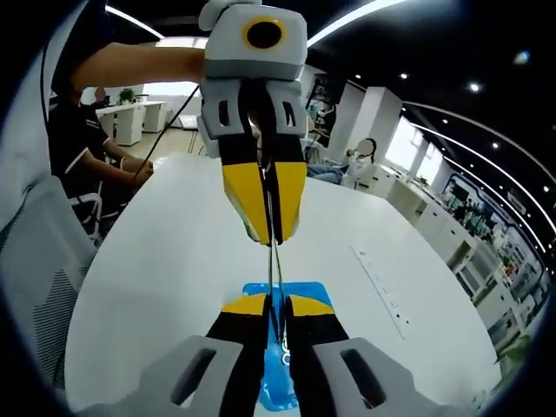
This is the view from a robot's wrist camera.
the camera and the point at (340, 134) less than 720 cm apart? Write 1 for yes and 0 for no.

1

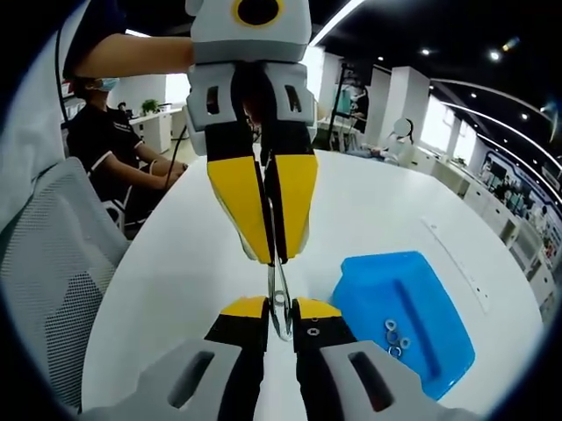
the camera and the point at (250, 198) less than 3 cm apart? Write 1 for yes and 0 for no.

0

